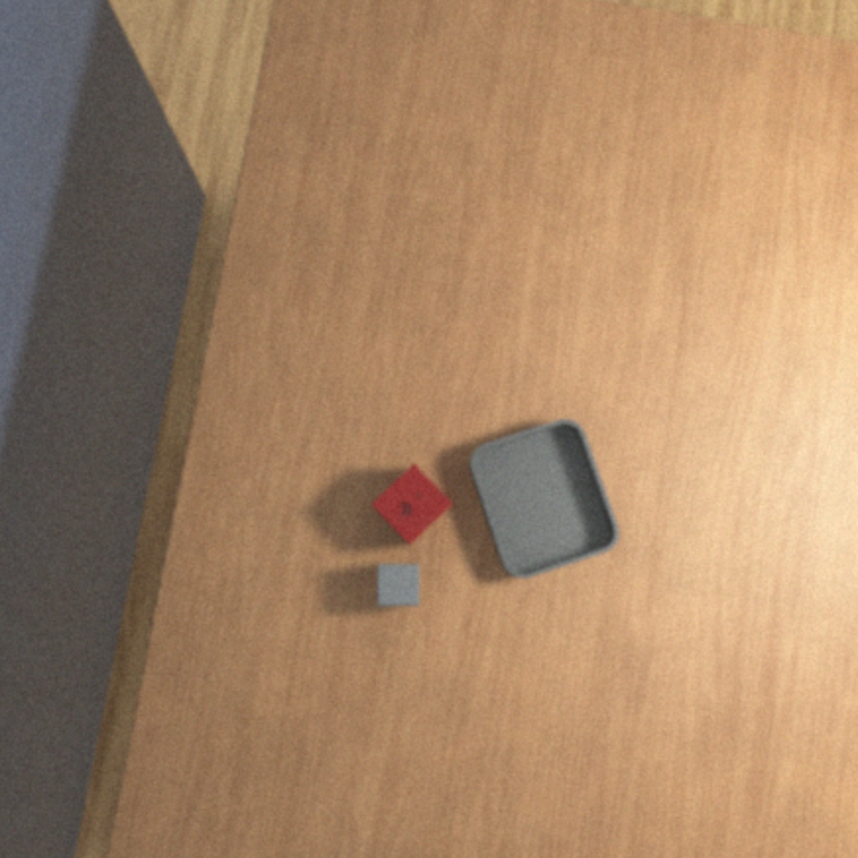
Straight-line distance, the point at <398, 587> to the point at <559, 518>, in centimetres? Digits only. 19.0
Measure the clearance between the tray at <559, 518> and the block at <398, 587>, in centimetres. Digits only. 8.3
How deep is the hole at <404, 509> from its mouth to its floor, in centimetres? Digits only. 0.6
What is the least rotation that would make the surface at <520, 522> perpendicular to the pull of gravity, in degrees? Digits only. 0
